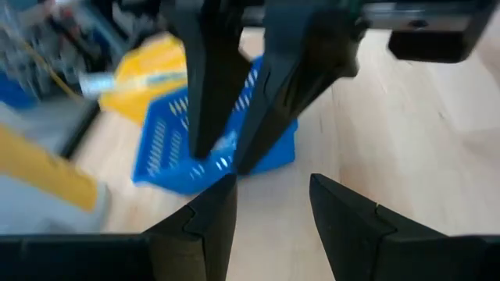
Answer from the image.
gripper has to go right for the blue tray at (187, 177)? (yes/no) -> No.
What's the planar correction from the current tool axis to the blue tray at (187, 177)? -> 69 millimeters left, then 52 millimeters down.
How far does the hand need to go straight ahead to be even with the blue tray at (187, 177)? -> Approx. 108 millimeters.
